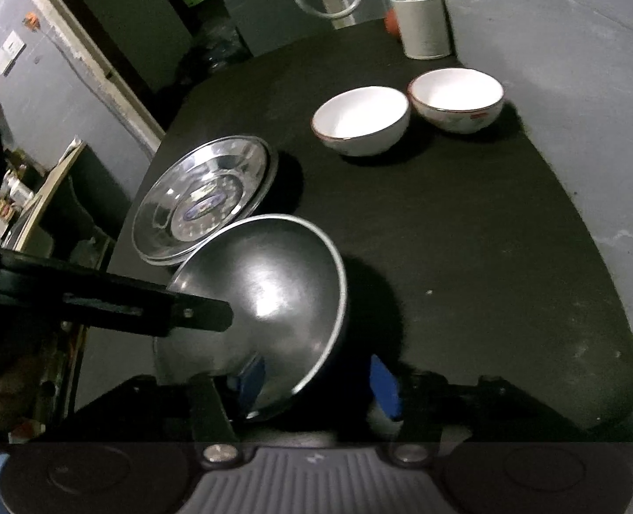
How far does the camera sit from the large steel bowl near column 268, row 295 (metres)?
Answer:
Roughly 0.188 m.
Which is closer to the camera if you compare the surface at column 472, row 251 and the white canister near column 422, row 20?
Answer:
The surface at column 472, row 251.
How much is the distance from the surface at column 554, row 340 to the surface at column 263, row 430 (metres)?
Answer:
Roughly 0.182 m.
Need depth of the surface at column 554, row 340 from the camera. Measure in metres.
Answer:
Roughly 0.144 m.
